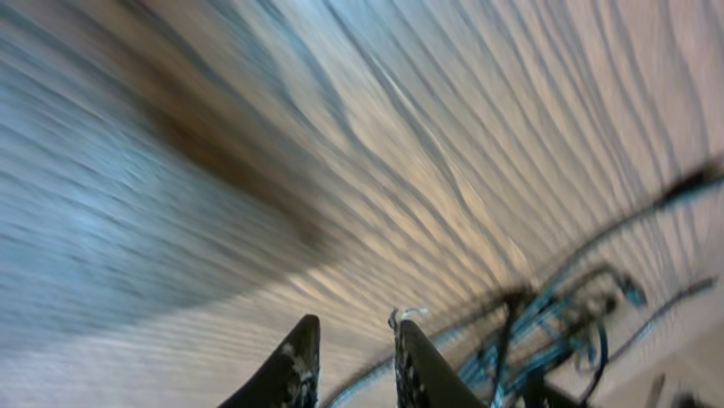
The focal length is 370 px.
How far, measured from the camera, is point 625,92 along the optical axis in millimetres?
119

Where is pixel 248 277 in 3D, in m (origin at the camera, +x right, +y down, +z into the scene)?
(-0.033, 0.021, 0.105)

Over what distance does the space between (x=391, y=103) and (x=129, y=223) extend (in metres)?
0.064

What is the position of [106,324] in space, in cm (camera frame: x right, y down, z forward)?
(-6.7, 3.1, 9.5)

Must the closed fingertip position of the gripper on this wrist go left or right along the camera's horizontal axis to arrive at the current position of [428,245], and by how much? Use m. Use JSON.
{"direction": "right", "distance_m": 0.024}

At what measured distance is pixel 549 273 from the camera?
0.196m

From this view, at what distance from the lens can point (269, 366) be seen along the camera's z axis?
0.217 ft

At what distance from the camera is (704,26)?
11.4 centimetres

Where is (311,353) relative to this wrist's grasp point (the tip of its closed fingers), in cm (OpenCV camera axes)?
(-1.0, -0.2, -1.6)

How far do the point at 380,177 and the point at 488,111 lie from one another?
0.113 feet

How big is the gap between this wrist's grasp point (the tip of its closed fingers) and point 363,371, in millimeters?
99

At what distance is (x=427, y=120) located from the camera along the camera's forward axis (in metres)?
0.094

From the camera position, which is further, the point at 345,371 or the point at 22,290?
the point at 345,371

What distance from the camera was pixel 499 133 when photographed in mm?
108

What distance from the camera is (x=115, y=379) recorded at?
11.1 cm

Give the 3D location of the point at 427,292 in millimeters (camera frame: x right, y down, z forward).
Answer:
(27, 37, 155)

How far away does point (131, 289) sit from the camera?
0.299ft

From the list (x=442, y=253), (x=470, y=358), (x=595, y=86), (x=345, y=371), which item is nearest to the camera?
(x=595, y=86)

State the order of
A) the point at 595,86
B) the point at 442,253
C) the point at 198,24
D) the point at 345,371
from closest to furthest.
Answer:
1. the point at 198,24
2. the point at 595,86
3. the point at 442,253
4. the point at 345,371

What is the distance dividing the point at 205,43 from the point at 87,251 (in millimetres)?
53

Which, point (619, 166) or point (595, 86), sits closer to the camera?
point (595, 86)

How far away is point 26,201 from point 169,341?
0.194ft

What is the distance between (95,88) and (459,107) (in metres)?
0.078

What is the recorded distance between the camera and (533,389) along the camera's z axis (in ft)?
1.071

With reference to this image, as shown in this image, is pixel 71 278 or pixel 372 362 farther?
pixel 372 362

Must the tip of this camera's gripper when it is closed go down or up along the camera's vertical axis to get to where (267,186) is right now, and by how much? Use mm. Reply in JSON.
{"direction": "up", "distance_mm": 38}

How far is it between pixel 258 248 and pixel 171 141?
0.038 metres
